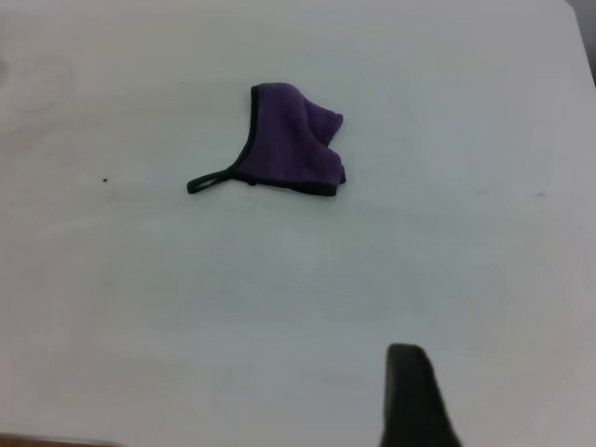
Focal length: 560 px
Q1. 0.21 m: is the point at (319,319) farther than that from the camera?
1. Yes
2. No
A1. 1

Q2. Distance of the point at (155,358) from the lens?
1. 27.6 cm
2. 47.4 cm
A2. 2

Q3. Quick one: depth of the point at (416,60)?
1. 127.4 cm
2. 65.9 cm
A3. 2

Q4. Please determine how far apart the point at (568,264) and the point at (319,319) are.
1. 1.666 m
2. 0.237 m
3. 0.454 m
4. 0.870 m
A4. 2

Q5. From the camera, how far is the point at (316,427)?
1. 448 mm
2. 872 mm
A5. 1

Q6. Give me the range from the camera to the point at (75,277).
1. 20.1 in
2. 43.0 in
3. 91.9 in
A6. 1

